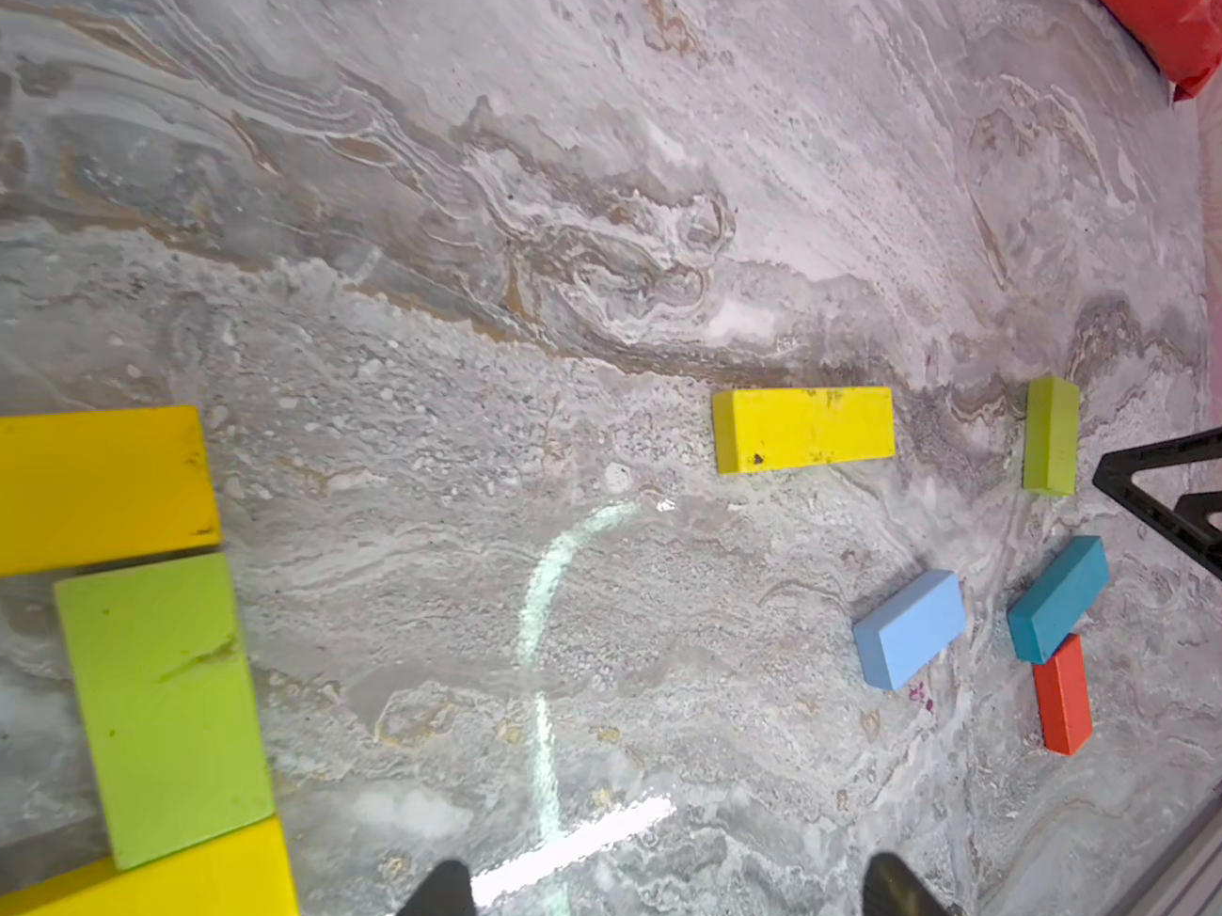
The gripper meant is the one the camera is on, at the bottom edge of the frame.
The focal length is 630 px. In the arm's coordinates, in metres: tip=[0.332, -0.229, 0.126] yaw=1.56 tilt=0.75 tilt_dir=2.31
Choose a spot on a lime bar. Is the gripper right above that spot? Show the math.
Lime bar: at (164, 707)
Spot straight below the gripper: (456, 713)
Offset right in the picture ≈ -0.067 m
Offset up in the picture ≈ 0.014 m
Picture right, in the arm's axes = (cos(yaw), sin(yaw)) = (cos(1.56), sin(1.56)) = (0.011, 1.000)
Picture up, in the arm's axes = (-sin(yaw), cos(yaw)) = (-1.000, 0.011)
Move = offset right × picture right + offset up × picture up = -0.067 × (0.011, 1.000) + 0.014 × (-1.000, 0.011) = (-0.015, -0.067) m
Target = tip + move = (0.332, -0.229) + (-0.015, -0.067) = (0.317, -0.296) m
Length of the move = √((-0.015)² + (-0.067)²) = 0.069 m
Lined up (within 0.02 m)? 0.069 ≥ 0.02, so no
